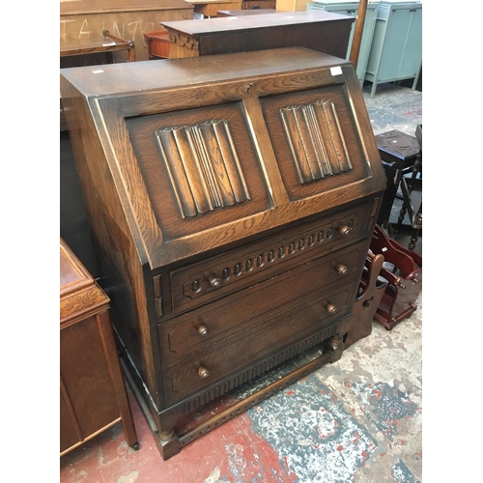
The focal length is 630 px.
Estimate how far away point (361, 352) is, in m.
2.35
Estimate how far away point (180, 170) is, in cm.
153.1
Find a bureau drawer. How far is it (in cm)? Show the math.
Pixel: (257, 303)
Edges: (160, 348), (365, 253)
Size in pixels = sqrt((365 - 160)^2 + (348 - 253)^2) = 226 px
Actual size: about 64.8 cm
Depth = focal length * actual size / size in pixels = 630 * 64.8 / 226 = 180.6 cm
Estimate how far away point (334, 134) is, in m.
1.76
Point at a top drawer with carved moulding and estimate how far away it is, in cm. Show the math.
Pixel: (265, 257)
Edges: (172, 296), (369, 214)
Size in pixels = sqrt((369 - 172)^2 + (296 - 214)^2) = 213 px
Actual size: about 58.2 cm
Depth = focal length * actual size / size in pixels = 630 * 58.2 / 213 = 172.1 cm
